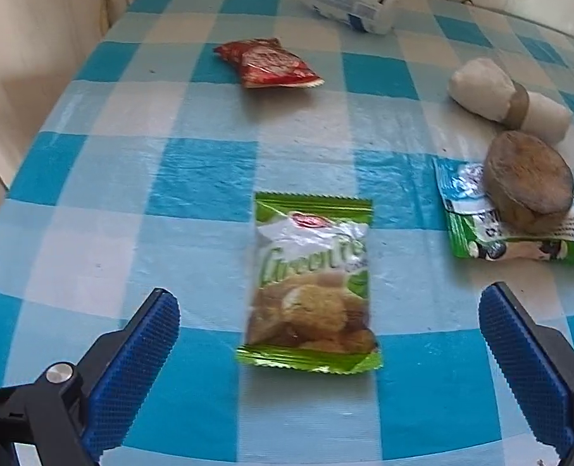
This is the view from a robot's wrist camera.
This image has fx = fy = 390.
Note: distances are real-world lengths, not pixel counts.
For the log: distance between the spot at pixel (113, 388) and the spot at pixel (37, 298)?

12.0 cm.

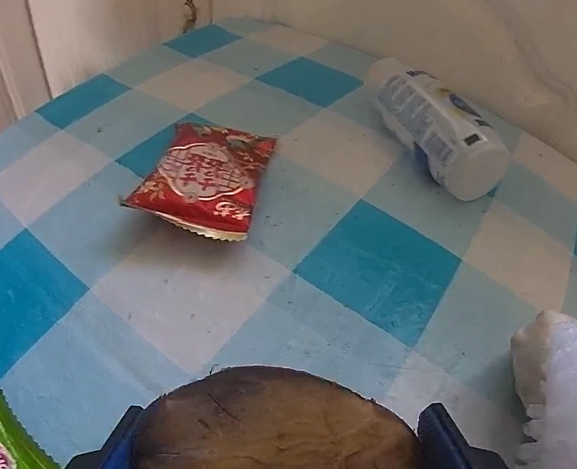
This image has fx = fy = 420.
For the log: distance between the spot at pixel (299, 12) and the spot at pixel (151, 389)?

32.4 cm.

